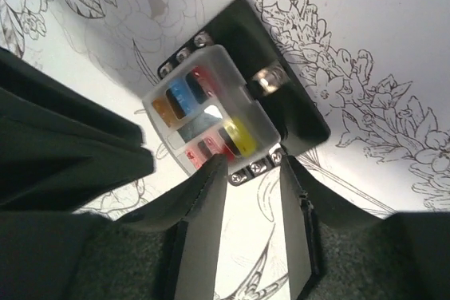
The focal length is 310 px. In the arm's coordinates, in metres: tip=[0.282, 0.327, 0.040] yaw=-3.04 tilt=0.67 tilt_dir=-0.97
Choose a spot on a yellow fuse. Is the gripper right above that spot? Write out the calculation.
Yellow fuse: pixel (238, 133)
Where the gripper would land: (246, 160)
Offset right in the picture ~ -0.004 m
Offset up in the picture ~ 0.012 m
Picture right, in the arm's axes = (cos(yaw), sin(yaw)) = (cos(-3.04), sin(-3.04)) = (-0.995, -0.101)
Picture up, in the arm's axes = (-sin(yaw), cos(yaw)) = (0.101, -0.995)
Move = offset right * picture right + offset up * picture up = -0.004 * (-0.995, -0.101) + 0.012 * (0.101, -0.995) = (0.005, -0.012) m
New position = tip + move = (0.282, 0.327) + (0.005, -0.012) = (0.287, 0.315) m
Length of the move = sqrt(0.005**2 + (-0.012)**2) = 0.013 m
Lined up (within 0.02 m)? 0.013 < 0.02, so yes
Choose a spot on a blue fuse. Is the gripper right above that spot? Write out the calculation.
Blue fuse: pixel (179, 90)
Where the gripper would land: (246, 160)
Offset right in the picture ~ -0.035 m
Offset up in the picture ~ 0.032 m
Picture right, in the arm's axes = (cos(yaw), sin(yaw)) = (cos(-3.04), sin(-3.04)) = (-0.995, -0.101)
Picture up, in the arm's axes = (-sin(yaw), cos(yaw)) = (0.101, -0.995)
Move = offset right * picture right + offset up * picture up = -0.035 * (-0.995, -0.101) + 0.032 * (0.101, -0.995) = (0.038, -0.028) m
New position = tip + move = (0.282, 0.327) + (0.038, -0.028) = (0.320, 0.299) m
Length of the move = sqrt(0.038**2 + (-0.028)**2) = 0.047 m
Lined up (within 0.02 m)? 0.047 >= 0.02, so no
